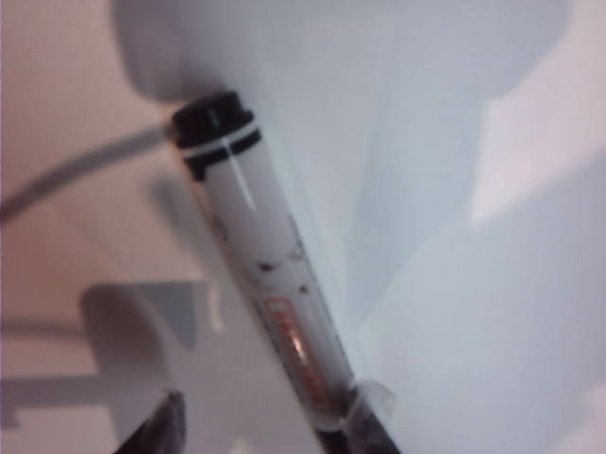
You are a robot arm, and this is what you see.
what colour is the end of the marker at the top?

black

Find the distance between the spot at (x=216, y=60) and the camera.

8.4cm

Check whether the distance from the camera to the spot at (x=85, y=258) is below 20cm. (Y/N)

Y

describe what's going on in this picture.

a marker lies diagonally across the middle of a blurry close-up, with pale surfaces and soft shadows around it. dark gripper tips poke in along the bottom edge, near the marker's lower end.

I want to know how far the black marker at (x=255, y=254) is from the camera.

9.3cm

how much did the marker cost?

can't tell from the photo

